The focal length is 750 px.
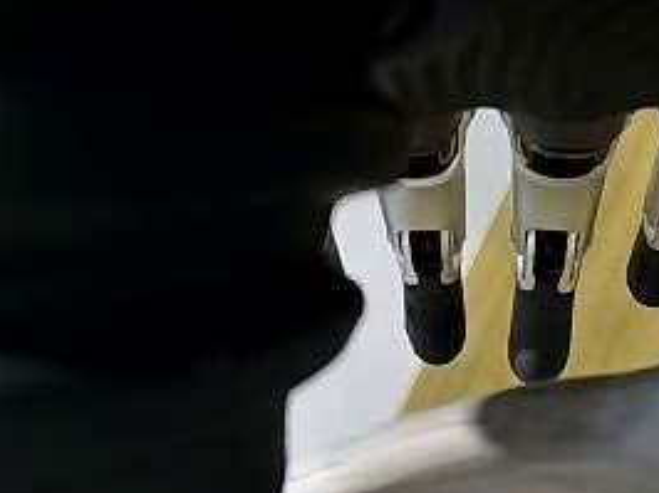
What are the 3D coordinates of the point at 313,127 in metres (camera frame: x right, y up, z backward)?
(-0.001, 0.008, -0.056)

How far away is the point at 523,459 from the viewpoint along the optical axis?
10.1 cm

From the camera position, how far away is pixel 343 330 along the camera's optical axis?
0.209ft

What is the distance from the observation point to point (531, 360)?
15.1 centimetres

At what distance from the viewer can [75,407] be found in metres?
0.053

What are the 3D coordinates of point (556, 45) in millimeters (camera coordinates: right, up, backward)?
(21, 18, -70)

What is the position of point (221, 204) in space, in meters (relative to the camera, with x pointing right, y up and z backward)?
(-0.007, 0.003, -0.054)

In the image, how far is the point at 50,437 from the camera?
53 millimetres

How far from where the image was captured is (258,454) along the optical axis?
6.1cm

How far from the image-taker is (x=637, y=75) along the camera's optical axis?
0.246ft

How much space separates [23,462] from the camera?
53 millimetres

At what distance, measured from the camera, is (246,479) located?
61mm
